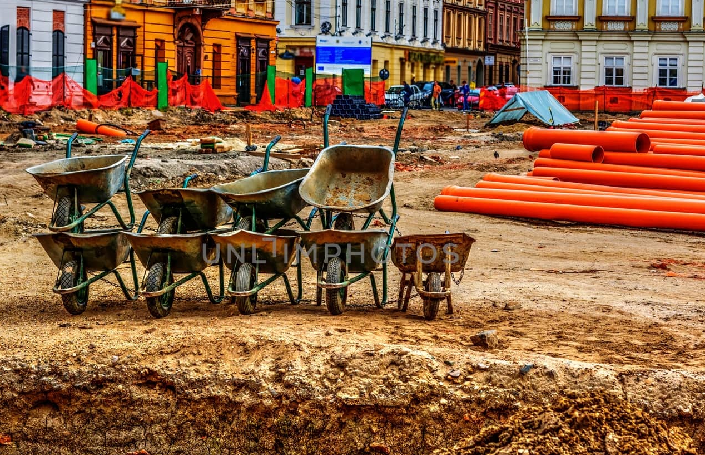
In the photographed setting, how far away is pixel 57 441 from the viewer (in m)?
6.29

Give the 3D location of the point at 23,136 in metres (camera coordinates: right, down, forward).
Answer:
(-7.45, -2.05, 24.08)

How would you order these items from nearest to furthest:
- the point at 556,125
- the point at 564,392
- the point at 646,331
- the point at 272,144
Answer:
the point at 564,392
the point at 646,331
the point at 272,144
the point at 556,125

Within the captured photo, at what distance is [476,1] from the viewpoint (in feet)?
263

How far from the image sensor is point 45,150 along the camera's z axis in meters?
20.7

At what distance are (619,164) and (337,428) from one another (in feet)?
40.6

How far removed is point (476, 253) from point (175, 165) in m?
6.98

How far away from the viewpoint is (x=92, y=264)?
26.5 ft

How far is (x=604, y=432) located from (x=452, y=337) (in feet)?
9.29

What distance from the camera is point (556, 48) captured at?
51.9m

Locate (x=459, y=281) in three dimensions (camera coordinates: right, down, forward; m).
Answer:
(0.82, 0.42, 8.24)

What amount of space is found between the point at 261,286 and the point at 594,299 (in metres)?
2.84

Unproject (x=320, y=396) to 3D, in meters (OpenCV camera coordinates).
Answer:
(-0.18, 0.98, 6.15)

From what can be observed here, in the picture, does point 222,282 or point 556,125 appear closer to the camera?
point 222,282

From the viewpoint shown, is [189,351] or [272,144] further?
[272,144]

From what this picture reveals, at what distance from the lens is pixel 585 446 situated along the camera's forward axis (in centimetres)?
429

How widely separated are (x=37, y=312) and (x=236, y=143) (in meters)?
14.9

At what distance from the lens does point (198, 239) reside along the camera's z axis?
7.85 metres

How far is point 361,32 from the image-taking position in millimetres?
61033

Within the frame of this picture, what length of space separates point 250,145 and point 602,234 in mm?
10074

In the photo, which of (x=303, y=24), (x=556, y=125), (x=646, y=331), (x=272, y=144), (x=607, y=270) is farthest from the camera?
(x=303, y=24)

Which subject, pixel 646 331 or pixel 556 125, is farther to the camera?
pixel 556 125

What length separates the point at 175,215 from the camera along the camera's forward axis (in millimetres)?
8522
